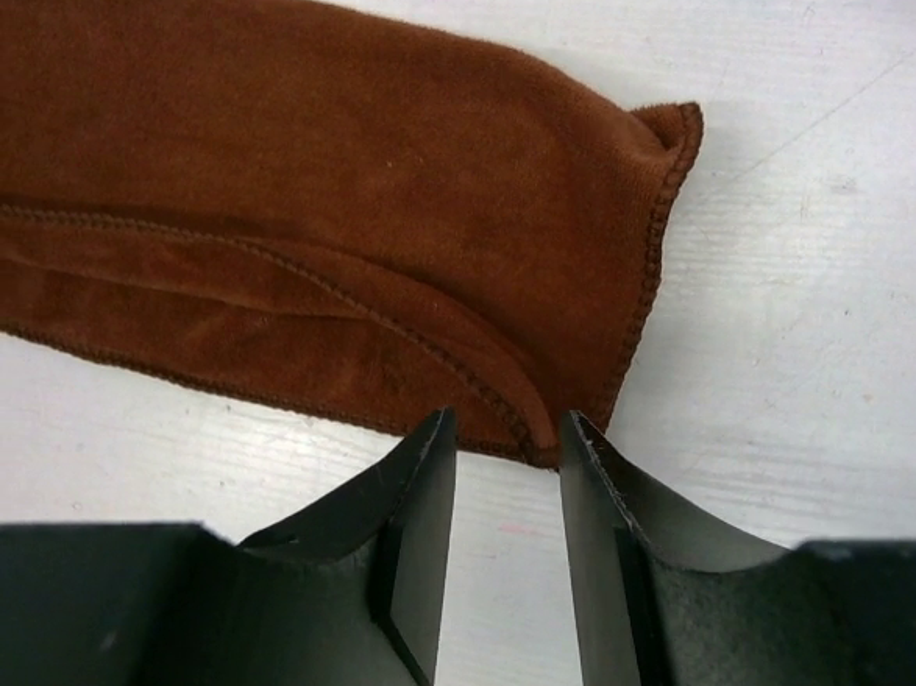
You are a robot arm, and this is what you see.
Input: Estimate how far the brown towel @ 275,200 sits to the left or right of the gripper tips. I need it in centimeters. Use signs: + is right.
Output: -8.4
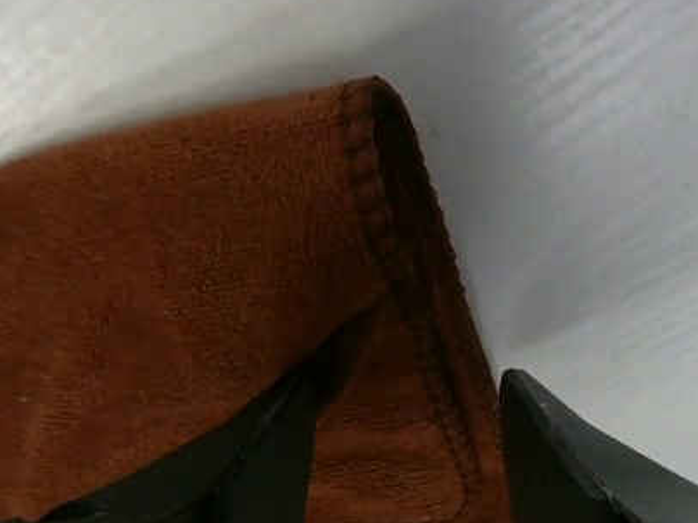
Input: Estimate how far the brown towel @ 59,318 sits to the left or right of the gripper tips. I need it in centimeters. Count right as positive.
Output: -7.6
